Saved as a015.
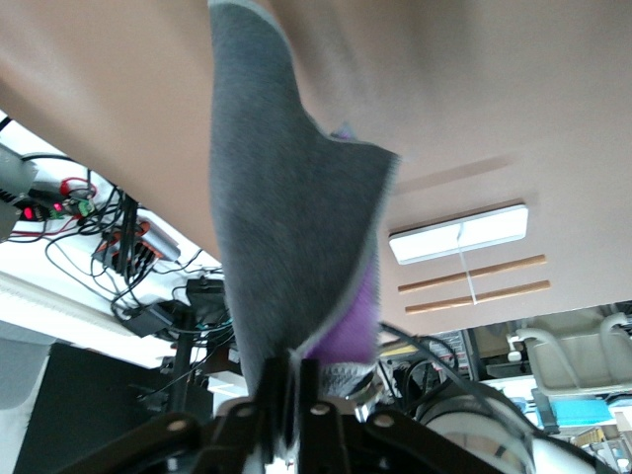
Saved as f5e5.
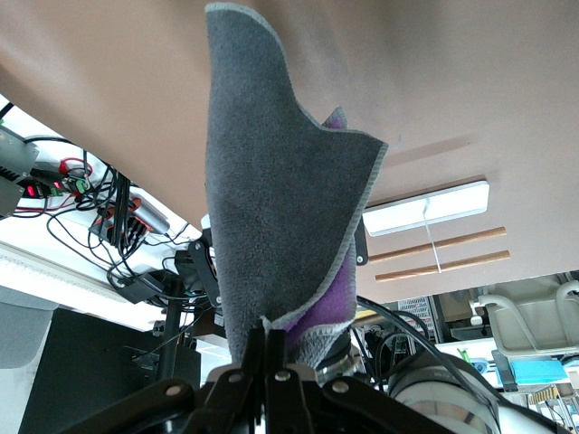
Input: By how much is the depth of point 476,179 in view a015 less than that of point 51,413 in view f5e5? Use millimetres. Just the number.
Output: 196
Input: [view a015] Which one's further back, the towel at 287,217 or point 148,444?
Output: towel at 287,217
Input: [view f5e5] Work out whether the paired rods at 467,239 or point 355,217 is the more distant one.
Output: paired rods at 467,239
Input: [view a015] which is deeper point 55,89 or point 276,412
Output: point 55,89
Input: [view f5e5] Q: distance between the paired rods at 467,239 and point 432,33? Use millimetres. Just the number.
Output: 479
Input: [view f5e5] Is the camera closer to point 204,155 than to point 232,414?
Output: no
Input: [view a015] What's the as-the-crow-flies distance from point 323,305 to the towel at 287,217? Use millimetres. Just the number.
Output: 49
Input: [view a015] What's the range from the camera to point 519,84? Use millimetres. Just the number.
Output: 433
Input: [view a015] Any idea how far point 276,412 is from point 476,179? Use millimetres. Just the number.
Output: 523
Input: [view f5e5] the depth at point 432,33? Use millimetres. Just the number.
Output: 386
